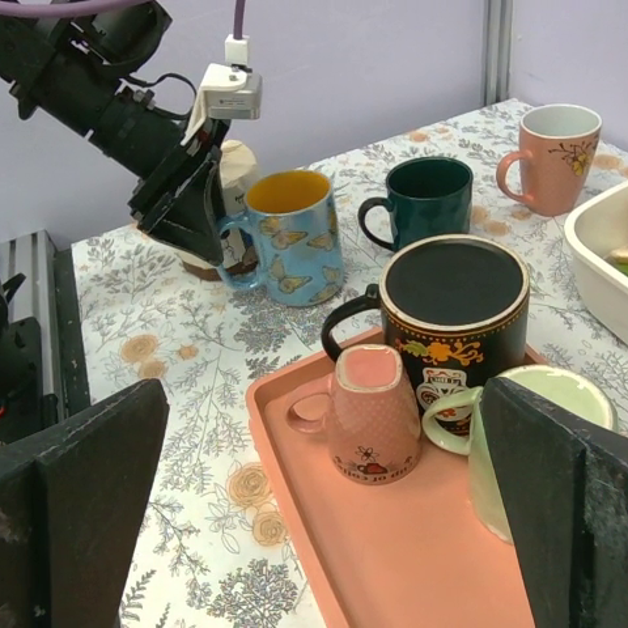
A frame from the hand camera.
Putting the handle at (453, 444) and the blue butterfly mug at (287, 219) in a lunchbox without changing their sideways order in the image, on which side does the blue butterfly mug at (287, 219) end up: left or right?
left
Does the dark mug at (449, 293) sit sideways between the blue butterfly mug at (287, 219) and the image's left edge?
no
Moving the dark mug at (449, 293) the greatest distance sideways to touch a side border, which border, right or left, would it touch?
left
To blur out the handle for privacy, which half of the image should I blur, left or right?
right
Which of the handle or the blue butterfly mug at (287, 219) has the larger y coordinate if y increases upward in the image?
the blue butterfly mug
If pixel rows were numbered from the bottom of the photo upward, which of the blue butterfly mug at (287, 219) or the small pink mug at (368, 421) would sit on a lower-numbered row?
the small pink mug
